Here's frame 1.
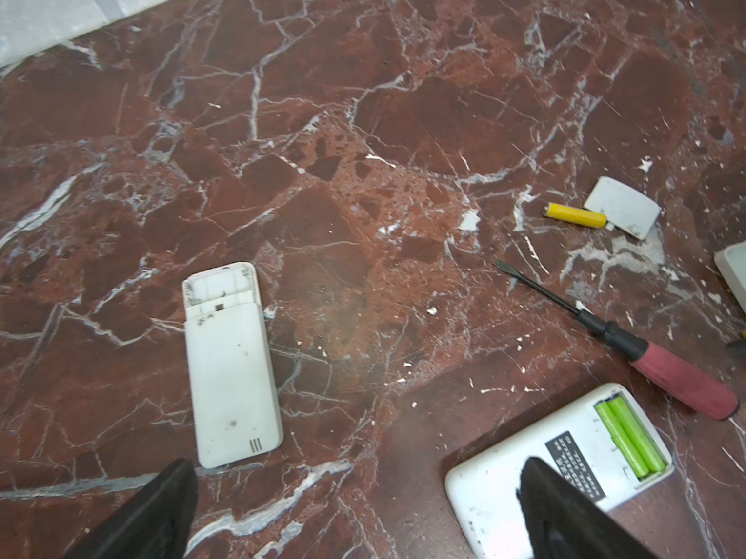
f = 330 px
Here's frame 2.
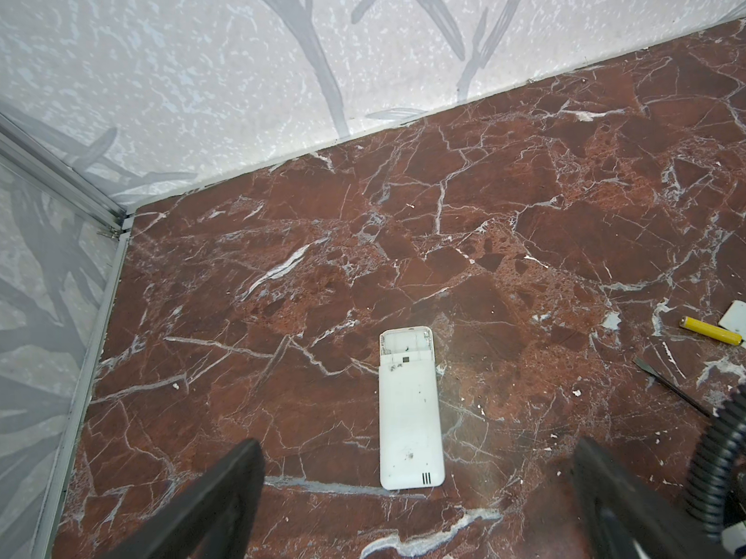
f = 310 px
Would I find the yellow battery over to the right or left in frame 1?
right
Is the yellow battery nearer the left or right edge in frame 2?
right
